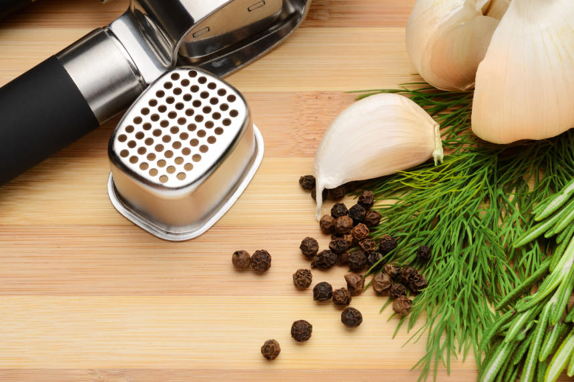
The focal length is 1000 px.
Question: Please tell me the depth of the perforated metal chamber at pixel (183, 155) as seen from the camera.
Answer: Around 22.8 cm.

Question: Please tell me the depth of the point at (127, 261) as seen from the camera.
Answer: Around 23.3 cm.

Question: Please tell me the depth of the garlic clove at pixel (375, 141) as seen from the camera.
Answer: Around 23.2 cm.

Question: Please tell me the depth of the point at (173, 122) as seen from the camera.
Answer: Around 23.3 cm.

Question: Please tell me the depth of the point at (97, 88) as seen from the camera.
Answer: Around 23.5 cm.

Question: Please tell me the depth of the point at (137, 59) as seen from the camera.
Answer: Around 24.1 cm.

